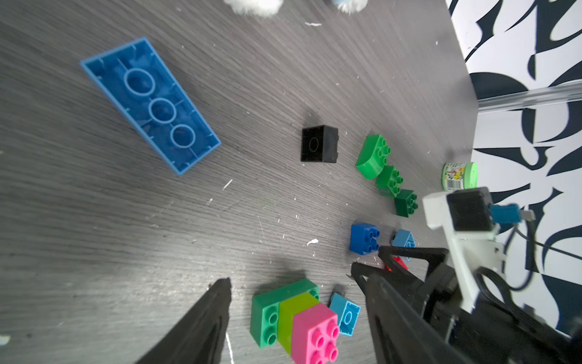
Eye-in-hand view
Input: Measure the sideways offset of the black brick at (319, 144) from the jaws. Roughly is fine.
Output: 2 centimetres to the right
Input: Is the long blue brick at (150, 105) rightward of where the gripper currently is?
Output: no
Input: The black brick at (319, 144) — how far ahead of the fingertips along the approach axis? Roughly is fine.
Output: roughly 12 centimetres
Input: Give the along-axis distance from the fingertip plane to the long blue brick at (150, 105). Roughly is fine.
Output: roughly 5 centimetres
